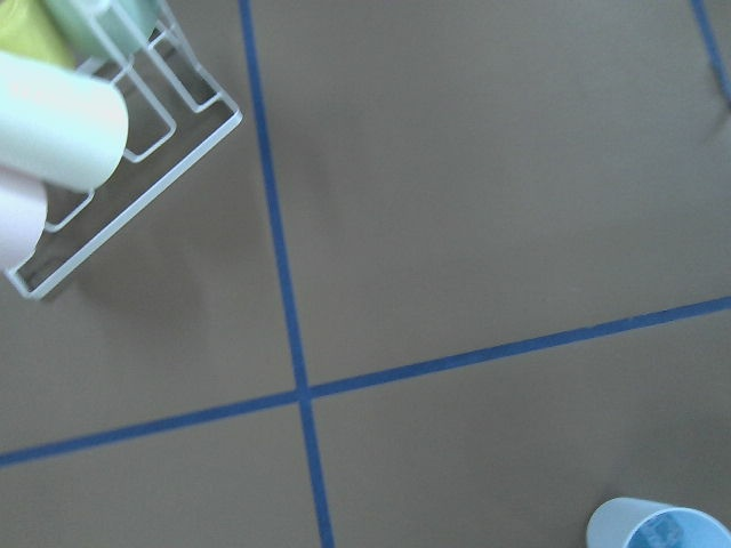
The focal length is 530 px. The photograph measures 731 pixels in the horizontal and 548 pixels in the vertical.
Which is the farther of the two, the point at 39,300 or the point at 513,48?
the point at 513,48

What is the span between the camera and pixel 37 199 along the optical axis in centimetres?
35.6

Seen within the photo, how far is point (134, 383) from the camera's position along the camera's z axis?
16.80 inches

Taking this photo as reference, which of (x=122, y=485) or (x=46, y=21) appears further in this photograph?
(x=122, y=485)

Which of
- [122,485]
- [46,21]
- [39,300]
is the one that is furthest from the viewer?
[39,300]

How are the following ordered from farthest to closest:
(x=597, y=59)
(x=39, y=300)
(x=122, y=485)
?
(x=597, y=59) > (x=39, y=300) > (x=122, y=485)

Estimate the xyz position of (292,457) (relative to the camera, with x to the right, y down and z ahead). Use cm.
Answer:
(-5.7, 14.0, 41.3)

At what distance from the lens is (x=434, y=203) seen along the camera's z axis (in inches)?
17.64

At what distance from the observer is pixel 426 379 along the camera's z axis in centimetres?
42.1

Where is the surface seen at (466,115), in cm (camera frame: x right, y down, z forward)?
(8.7, -14.0, 46.2)

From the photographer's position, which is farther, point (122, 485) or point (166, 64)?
point (166, 64)

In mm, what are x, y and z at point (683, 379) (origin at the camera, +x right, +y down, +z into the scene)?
(250, 81, 417)

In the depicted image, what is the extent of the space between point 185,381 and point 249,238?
127 mm

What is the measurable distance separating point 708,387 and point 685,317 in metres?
0.056

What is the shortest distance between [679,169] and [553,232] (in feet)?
0.401

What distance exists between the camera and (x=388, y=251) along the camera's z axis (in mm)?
441

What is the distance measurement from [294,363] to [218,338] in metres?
0.065

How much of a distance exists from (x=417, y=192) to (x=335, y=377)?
0.169 m

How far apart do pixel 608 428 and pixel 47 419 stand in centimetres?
44.3

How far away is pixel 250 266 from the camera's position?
0.442 m

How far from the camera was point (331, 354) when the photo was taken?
427 mm

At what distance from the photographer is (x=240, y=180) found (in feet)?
1.494

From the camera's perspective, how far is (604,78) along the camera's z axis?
18.31 inches
